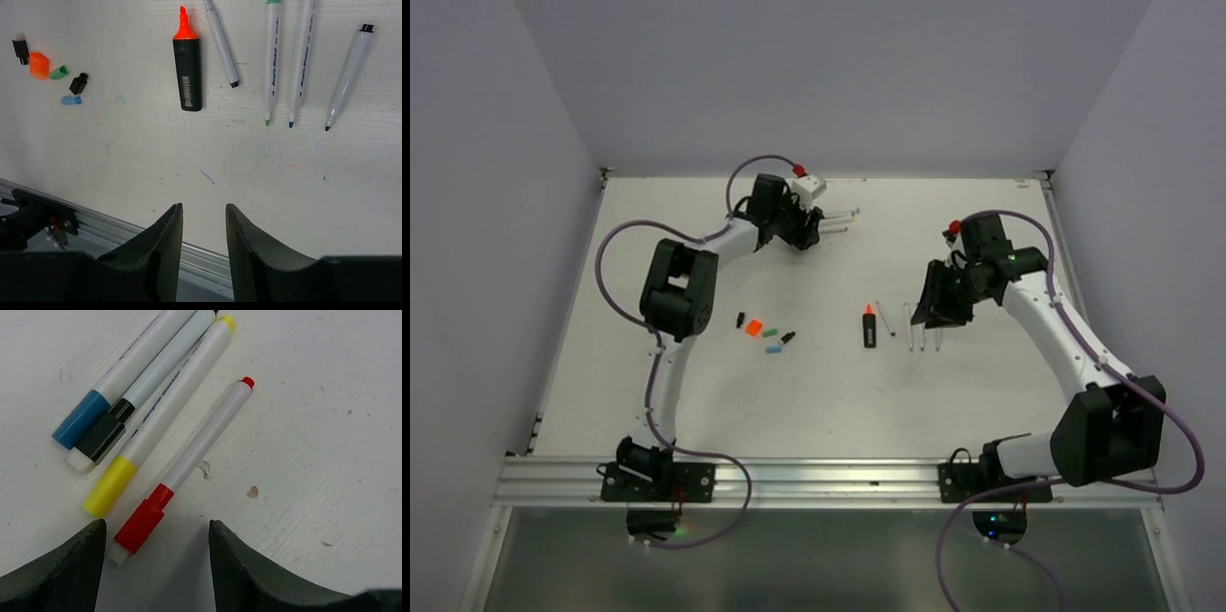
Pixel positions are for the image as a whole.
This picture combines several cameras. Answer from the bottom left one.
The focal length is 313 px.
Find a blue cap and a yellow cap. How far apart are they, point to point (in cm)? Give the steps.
Blue cap: pixel (78, 419), depth ≈ 14.7 cm
Yellow cap: pixel (110, 485), depth ≈ 14.8 cm
Difference across the image ≈ 3.4 cm
Depth difference = 14.8 − 14.7 = 0.1 cm
Distance = √(difference across the image² + depth difference²) = √(3.4² + 0.1²) = 3.4 cm
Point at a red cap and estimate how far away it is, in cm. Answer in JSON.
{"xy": [142, 520], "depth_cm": 14.9}
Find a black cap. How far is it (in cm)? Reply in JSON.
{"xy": [108, 434], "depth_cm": 14.6}
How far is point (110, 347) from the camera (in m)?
0.16
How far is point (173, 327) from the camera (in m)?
0.16
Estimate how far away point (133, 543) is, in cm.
14.7
